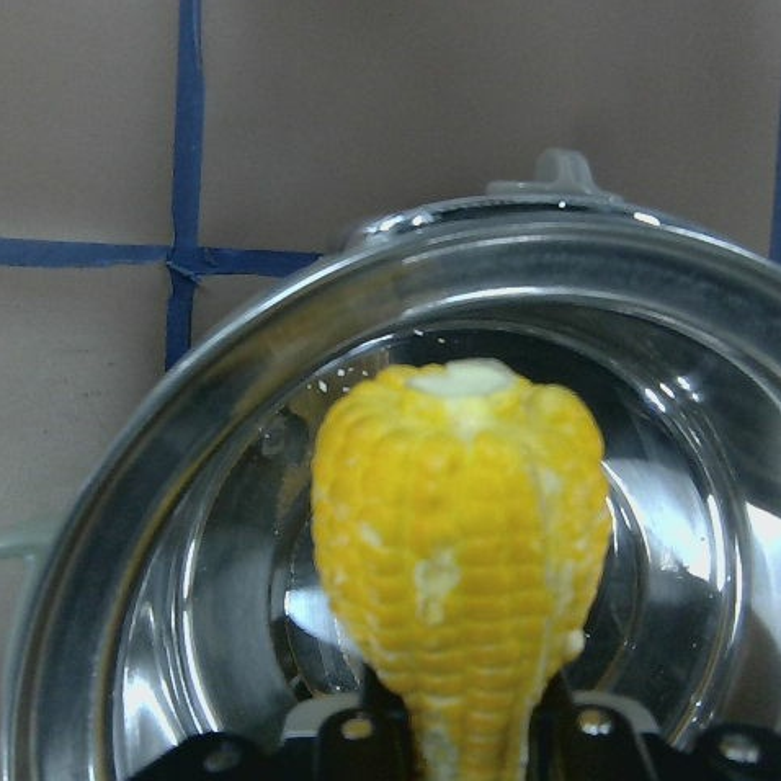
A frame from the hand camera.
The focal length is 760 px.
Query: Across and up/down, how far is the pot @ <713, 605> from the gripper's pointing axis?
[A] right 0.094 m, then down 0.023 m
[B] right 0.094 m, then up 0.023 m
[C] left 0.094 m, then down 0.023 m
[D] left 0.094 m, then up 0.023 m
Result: [A]
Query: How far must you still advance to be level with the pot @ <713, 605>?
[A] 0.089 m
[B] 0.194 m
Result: [A]
